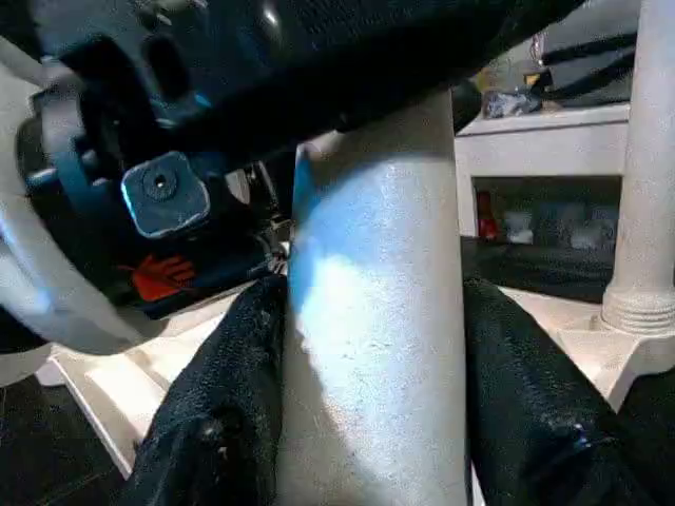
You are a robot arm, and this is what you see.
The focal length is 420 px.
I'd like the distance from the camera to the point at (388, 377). About 7.7 cm
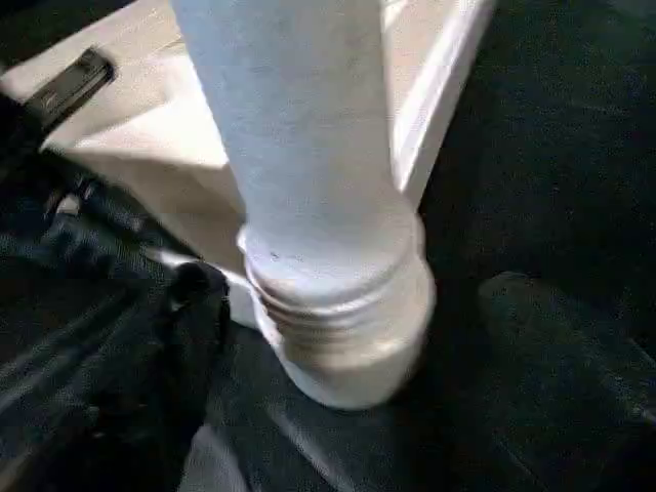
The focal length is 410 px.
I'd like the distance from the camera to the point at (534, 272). About 16.6 cm
